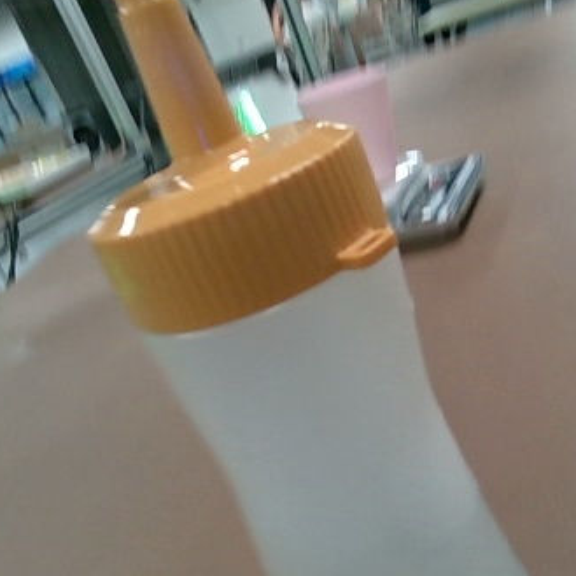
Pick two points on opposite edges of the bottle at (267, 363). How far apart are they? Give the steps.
Real span: about 4.5 cm
Edges: (184, 403), (409, 296)
Span in pixels = sqrt((409 - 184)^2 + (403 - 296)^2) = 249 px
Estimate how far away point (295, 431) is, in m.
0.116
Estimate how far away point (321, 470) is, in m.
0.121
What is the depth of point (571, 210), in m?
0.477
